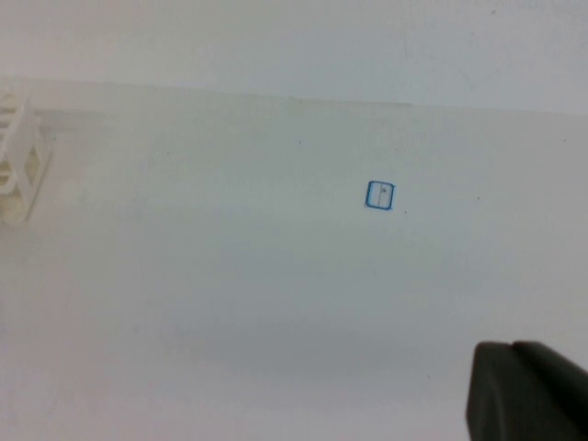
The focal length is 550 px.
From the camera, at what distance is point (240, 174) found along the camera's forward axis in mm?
547

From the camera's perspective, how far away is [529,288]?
477 mm

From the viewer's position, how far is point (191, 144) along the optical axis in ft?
1.87

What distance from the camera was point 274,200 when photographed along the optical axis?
0.53m

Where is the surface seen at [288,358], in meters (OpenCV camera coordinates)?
(0.002, 0.098, 0.413)

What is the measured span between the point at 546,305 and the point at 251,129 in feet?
1.09

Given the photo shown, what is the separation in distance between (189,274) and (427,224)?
224 millimetres

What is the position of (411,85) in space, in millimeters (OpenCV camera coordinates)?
(143, -161, 637)

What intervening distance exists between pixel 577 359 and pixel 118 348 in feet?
1.15

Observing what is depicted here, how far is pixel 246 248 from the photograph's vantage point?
483 mm

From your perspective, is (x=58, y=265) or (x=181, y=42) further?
(x=181, y=42)

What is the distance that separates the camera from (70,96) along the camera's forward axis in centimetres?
60.3

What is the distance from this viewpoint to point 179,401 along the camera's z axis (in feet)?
1.26

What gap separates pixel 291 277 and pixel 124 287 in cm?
13.6

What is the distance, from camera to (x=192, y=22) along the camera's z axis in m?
0.58

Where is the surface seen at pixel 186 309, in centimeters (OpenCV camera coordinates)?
(-7.9, 6.5, 43.7)

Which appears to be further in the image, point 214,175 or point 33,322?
point 214,175

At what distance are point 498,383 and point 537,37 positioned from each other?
59.6cm

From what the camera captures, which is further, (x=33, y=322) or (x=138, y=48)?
(x=138, y=48)

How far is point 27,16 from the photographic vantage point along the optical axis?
1.912ft

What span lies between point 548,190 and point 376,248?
205 millimetres
